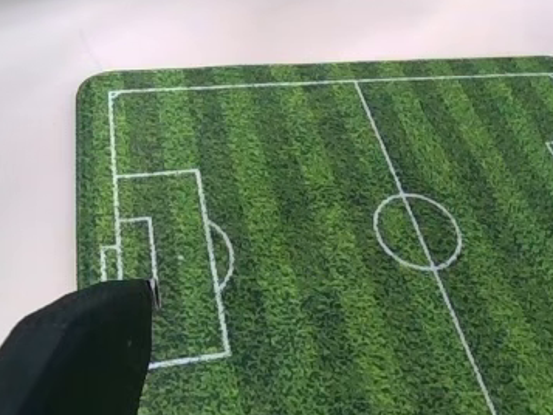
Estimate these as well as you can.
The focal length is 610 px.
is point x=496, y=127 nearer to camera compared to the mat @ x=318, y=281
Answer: no
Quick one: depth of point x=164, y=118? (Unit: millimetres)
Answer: 257 millimetres
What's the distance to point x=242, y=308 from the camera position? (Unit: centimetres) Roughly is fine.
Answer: 20 centimetres
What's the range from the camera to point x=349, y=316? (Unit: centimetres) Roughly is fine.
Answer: 20 centimetres
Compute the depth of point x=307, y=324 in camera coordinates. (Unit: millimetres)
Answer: 196 millimetres
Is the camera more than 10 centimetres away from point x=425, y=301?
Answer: yes
